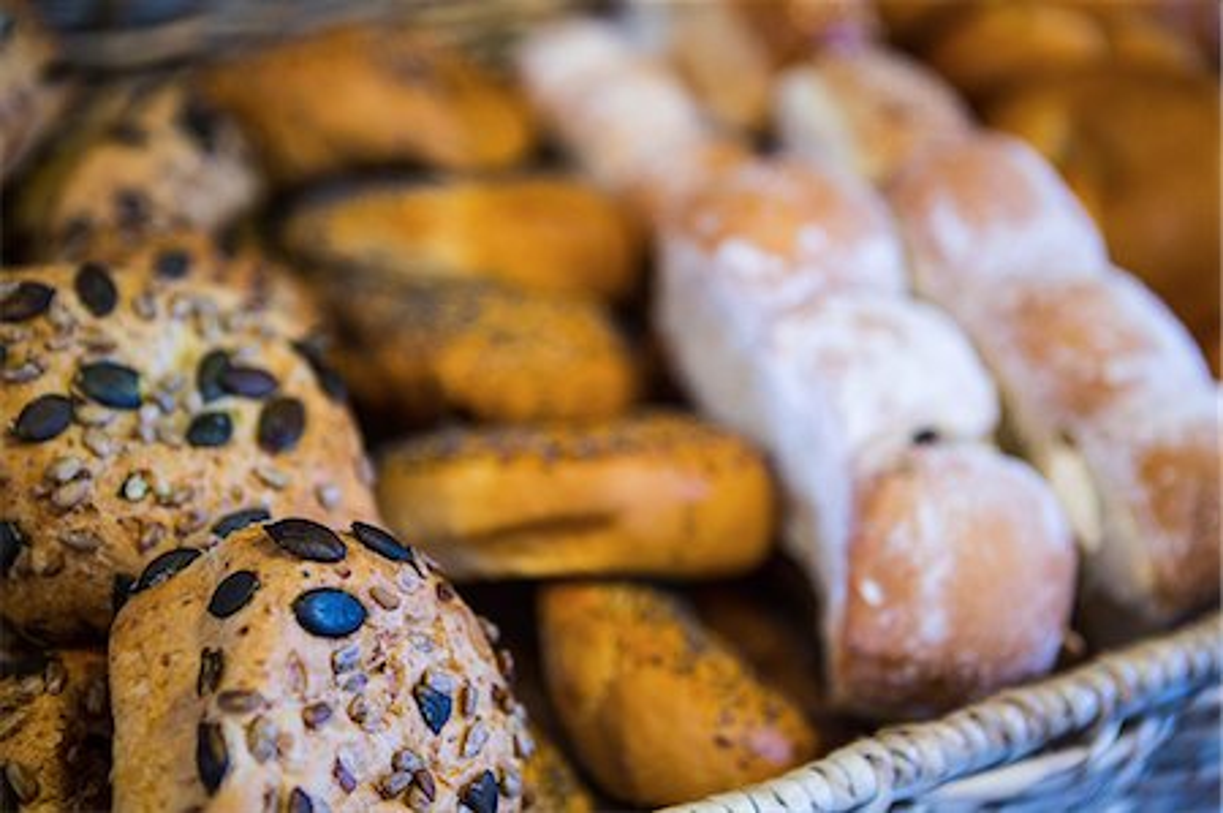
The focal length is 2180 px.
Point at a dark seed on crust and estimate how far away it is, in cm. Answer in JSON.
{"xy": [308, 539], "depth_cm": 37.8}
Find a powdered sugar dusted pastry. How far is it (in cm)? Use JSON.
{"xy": [949, 583], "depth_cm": 45.5}
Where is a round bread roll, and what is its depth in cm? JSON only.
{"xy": [582, 498], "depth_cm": 46.7}
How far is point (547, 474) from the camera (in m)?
0.47
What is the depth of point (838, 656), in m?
0.46
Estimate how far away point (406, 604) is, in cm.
38.2
